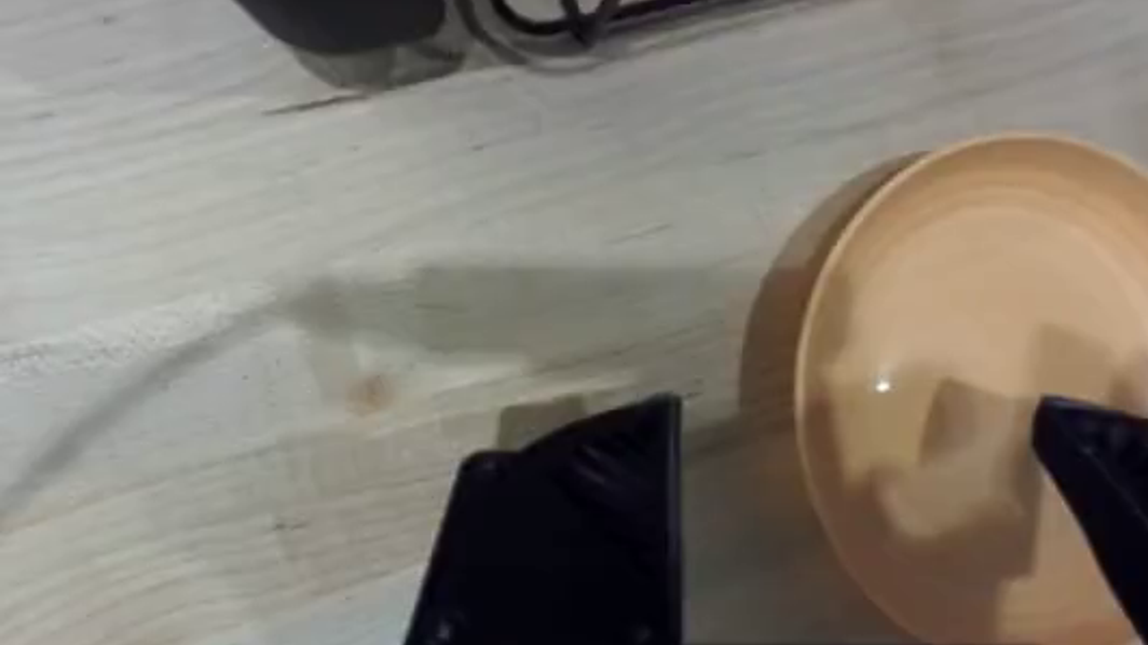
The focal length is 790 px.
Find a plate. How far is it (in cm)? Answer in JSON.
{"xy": [1015, 389], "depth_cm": 27.7}
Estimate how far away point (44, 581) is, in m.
0.208
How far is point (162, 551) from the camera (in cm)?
21.4
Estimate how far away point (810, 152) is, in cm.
26.7
